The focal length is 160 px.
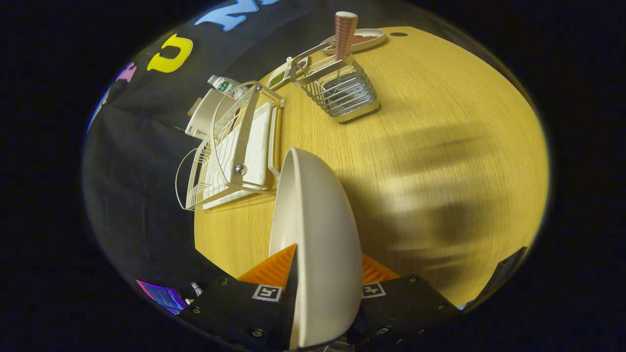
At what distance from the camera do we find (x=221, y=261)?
0.324 meters

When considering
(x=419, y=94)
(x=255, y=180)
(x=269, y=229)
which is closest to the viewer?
(x=419, y=94)

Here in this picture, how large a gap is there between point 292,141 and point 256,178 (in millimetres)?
96

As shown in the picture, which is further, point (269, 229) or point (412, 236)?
point (269, 229)

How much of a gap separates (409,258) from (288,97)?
0.407 m

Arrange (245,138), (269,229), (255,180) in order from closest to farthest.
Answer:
(245,138)
(269,229)
(255,180)

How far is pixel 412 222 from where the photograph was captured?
0.437 feet

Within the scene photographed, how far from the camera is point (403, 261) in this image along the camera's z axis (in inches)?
4.92

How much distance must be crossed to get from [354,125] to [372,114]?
0.104ft

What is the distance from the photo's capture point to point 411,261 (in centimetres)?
12.0

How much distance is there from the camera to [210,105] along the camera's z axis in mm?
401

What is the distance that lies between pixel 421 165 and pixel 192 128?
596mm

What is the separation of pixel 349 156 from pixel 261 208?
178 mm

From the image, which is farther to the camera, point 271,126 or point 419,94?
point 271,126

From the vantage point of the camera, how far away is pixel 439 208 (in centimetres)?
12.0

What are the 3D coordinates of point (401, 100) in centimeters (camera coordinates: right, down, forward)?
(11.0, -12.2, 16.3)

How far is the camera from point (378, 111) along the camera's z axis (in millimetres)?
181

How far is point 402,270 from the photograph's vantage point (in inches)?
4.80

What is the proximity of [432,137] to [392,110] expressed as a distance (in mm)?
67

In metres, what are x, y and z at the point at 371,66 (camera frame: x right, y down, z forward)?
(0.099, -0.241, 0.203)

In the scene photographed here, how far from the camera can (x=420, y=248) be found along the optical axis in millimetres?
120

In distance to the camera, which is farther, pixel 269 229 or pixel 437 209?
pixel 269 229

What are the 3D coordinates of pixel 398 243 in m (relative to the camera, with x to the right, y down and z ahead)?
(0.081, 0.070, 0.135)
